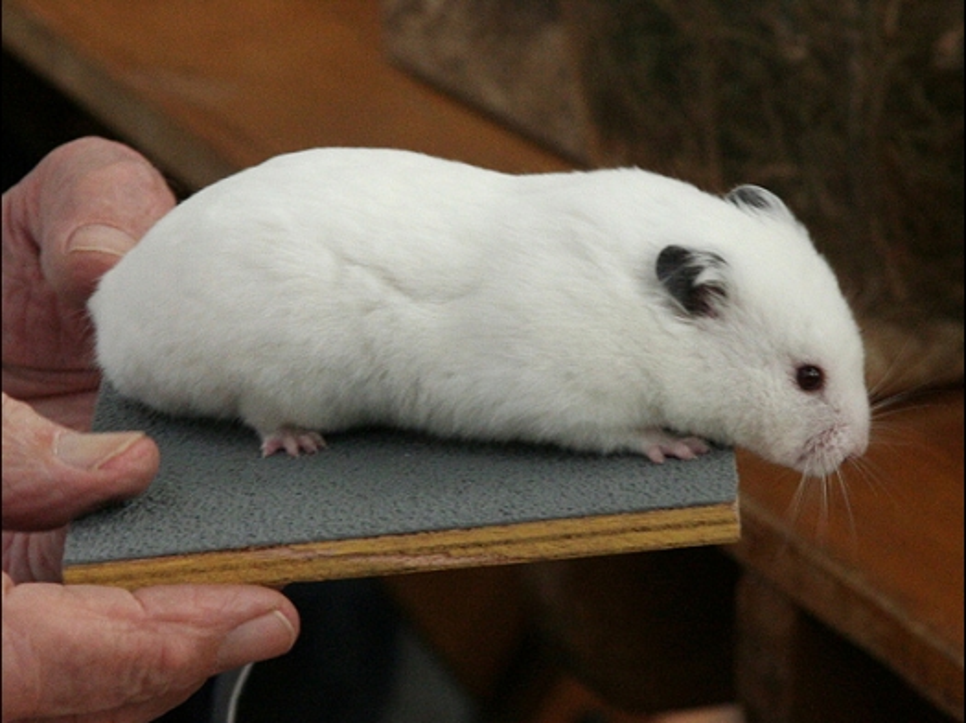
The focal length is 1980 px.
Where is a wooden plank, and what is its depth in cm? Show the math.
Location: (379, 508)
Edge pixels: (70, 530), (733, 503)
Apparent size = √((733 − 70)² + (530 − 503)²) = 664 px
Physical size ≈ 12.5 cm
Distance from the camera = focal length × physical size ÷ apparent size = 1980 × 12.5 ÷ 664 = 37.3 cm
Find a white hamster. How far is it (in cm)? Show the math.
Location: (488, 309)
Edge pixels: (102, 282), (858, 337)
Apparent size = √((858 − 102)² + (337 − 282)²) = 758 px
Physical size ≈ 15.3 cm
Distance from the camera = focal length × physical size ÷ apparent size = 1980 × 15.3 ÷ 758 = 40.0 cm
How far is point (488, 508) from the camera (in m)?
0.370
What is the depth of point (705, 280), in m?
0.389
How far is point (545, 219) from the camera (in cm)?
40.0
